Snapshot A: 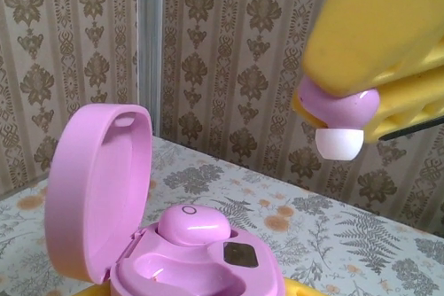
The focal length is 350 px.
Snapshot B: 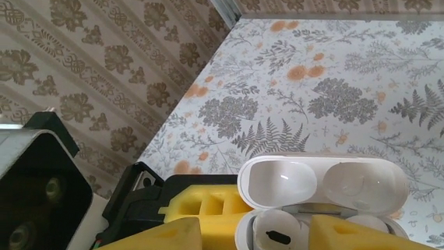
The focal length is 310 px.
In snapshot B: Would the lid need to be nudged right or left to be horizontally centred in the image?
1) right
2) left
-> 2
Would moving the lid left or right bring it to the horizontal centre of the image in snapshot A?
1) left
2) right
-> 2
